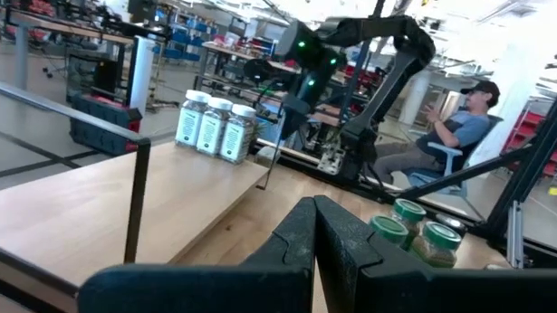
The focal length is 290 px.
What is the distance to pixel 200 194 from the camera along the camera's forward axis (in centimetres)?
41.8

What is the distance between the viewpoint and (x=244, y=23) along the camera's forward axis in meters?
3.961

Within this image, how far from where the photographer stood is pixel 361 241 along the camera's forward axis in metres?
0.068

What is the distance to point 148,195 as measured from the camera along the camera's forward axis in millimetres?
376

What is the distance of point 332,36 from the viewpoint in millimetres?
559

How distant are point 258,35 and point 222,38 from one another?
504 mm

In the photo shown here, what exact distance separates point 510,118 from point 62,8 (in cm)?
510.0

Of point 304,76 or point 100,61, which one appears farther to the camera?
point 100,61

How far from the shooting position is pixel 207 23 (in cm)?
399.0

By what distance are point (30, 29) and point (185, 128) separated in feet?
11.190

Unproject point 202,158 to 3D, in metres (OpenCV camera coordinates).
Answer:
(-0.142, 0.004, 0.549)

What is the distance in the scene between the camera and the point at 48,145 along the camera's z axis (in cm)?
227.7

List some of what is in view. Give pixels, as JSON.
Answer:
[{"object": "seated person", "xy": [454, 128]}]

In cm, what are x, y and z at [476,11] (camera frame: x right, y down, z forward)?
(257.4, -188.8, 372.5)

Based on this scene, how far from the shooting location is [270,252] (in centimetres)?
6.4

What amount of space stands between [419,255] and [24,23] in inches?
137.58

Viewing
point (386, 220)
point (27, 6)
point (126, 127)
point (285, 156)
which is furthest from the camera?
point (27, 6)

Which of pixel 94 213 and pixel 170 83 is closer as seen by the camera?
pixel 94 213
